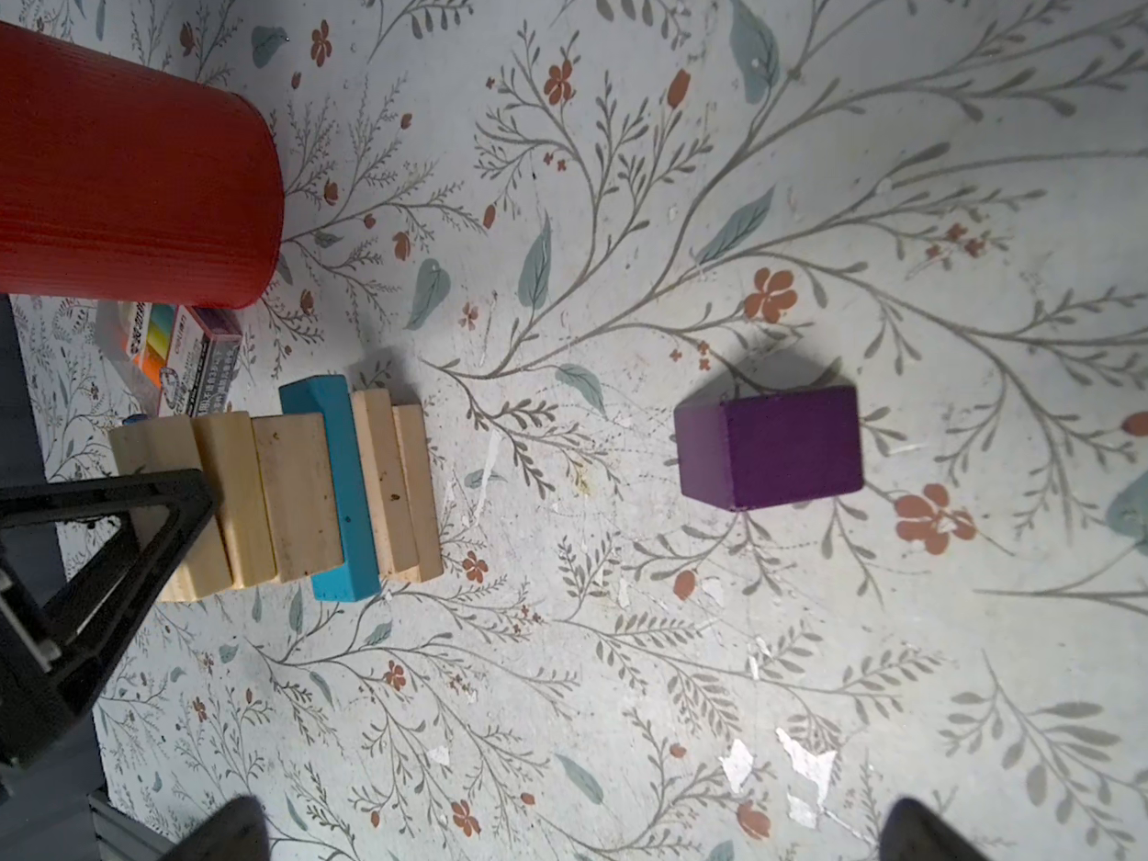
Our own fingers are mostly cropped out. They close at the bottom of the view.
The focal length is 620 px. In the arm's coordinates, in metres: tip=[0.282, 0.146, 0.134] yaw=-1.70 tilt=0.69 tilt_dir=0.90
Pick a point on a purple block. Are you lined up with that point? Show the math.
Purple block: at (769, 452)
Where the gripper would land if lowered straight down: (798, 602)
Gap right in the image ≈ -0.004 m
Gap up in the image ≈ 0.046 m
Image right, in the arm's axes = (cos(yaw), sin(yaw)) = (cos(-1.70), sin(-1.70)) = (-0.129, -0.992)
Image up, in the arm's axes = (-sin(yaw), cos(yaw)) = (0.992, -0.129)
Move = gap right * image right + gap up * image up = -0.004 * (-0.129, -0.992) + 0.046 * (0.992, -0.129) = (0.046, -0.002) m
Target = tip + move = (0.282, 0.146) + (0.046, -0.002) = (0.328, 0.144) m
Distance to move = sqrt(0.046^2 + (-0.002)^2) = 0.046 m
Lined up (within 0.02 m)? 0.046 >= 0.02, so no
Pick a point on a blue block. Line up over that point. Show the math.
Blue block: at (316, 394)
Where the gripper would land if lowered straight down: (798, 602)
Gap right in the image ≈ -0.183 m
Gap up in the image ≈ 0.061 m
Image right, in the arm's axes = (cos(yaw), sin(yaw)) = (cos(-1.70), sin(-1.70)) = (-0.129, -0.992)
Image up, in the arm's axes = (-sin(yaw), cos(yaw)) = (0.992, -0.129)
Move = gap right * image right + gap up * image up = -0.183 * (-0.129, -0.992) + 0.061 * (0.992, -0.129) = (0.084, 0.174) m
Target = tip + move = (0.282, 0.146) + (0.084, 0.174) = (0.366, 0.320) m
Distance to move = sqrt(0.084^2 + 0.174^2) = 0.193 m
Lined up to begin with (within 0.02 m)? 0.193 >= 0.02, so no
